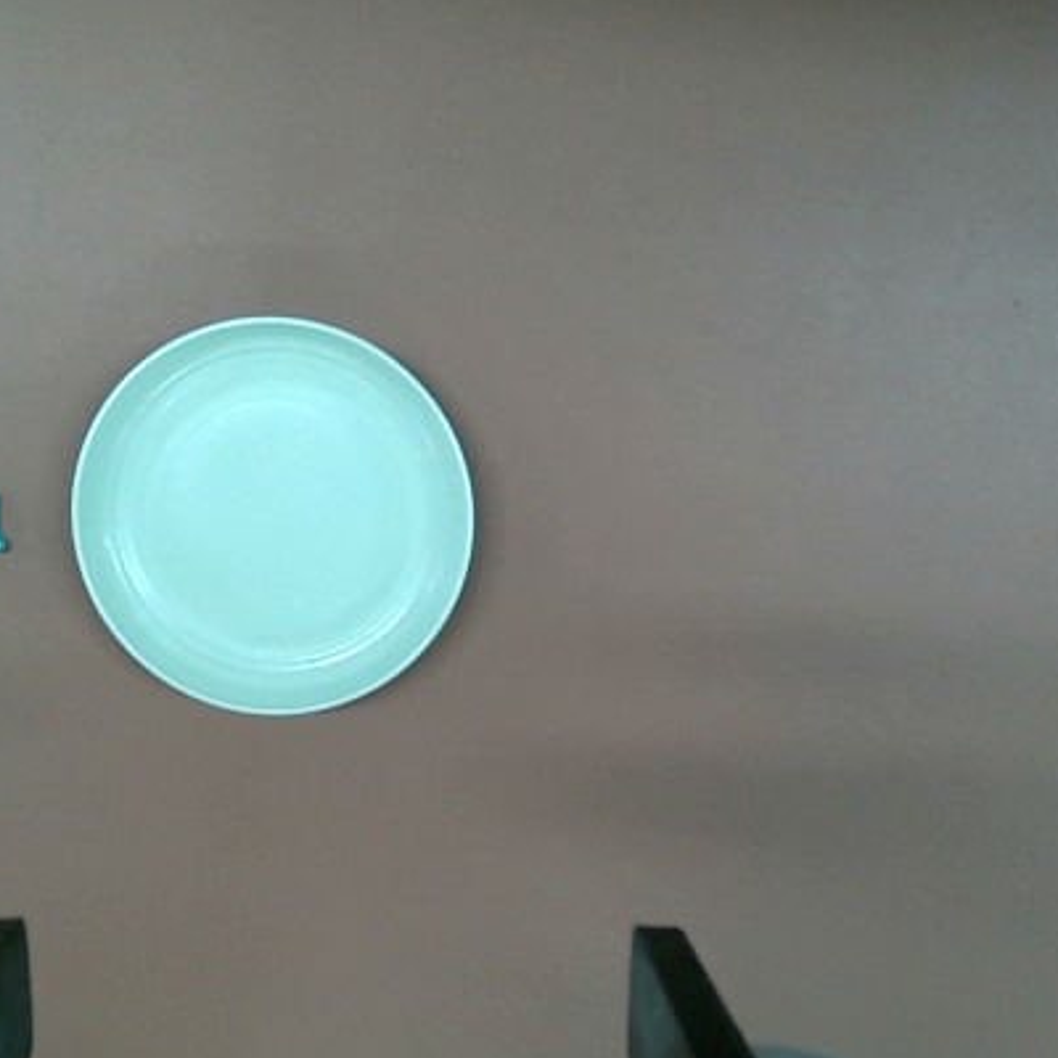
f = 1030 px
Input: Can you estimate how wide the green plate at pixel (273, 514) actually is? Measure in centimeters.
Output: I'd estimate 20.1 centimeters.
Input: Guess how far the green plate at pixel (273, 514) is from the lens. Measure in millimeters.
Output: 525 millimeters or so.
